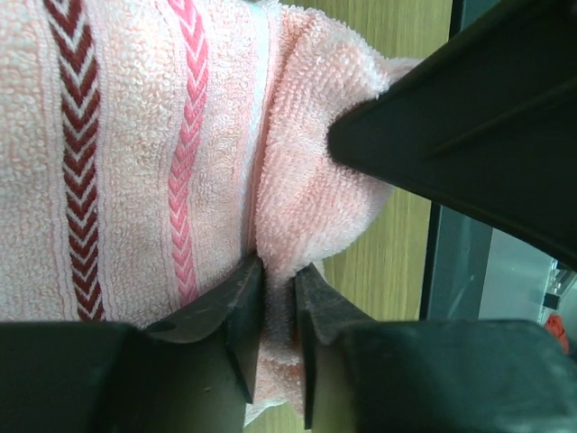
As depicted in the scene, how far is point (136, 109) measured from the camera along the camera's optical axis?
8.8cm

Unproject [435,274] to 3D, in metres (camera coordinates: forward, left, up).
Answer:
(0.310, -0.127, -0.047)

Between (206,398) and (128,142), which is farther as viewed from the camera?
(128,142)

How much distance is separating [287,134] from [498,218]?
7.3cm

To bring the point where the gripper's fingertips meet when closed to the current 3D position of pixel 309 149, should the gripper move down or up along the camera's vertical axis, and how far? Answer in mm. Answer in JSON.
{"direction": "up", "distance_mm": 43}

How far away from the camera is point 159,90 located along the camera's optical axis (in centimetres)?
8.9

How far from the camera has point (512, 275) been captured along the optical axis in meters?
0.496

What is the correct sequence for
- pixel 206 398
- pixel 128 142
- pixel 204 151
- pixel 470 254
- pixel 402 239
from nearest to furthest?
pixel 206 398, pixel 128 142, pixel 204 151, pixel 402 239, pixel 470 254

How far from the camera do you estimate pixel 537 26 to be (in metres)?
0.086

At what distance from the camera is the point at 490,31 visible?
0.088m

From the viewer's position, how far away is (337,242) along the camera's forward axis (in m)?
0.136

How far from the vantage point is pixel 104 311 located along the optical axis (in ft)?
0.360

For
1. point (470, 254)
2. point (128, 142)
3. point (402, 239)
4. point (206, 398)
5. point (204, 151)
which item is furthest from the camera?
point (470, 254)

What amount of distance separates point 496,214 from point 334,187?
5.5cm

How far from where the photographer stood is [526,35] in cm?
8.8

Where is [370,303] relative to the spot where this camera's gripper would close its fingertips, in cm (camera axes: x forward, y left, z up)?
(9.5, -6.1, -4.1)

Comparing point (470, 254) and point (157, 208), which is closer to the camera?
point (157, 208)

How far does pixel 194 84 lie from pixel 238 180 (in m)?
0.043

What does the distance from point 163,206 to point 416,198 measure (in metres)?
0.198

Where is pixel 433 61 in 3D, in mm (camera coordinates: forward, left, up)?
(99, -40, 45)

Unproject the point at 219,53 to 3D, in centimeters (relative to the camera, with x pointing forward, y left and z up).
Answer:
(10.0, 2.0, 4.8)

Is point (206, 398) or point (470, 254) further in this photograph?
point (470, 254)

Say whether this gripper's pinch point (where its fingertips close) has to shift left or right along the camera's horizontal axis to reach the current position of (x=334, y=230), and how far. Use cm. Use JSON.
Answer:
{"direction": "right", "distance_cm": 2.2}

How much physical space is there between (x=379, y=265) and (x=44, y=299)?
0.193 metres

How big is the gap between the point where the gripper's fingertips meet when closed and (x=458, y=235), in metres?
0.238

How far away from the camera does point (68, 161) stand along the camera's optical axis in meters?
0.085

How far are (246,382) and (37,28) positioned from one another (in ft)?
0.327
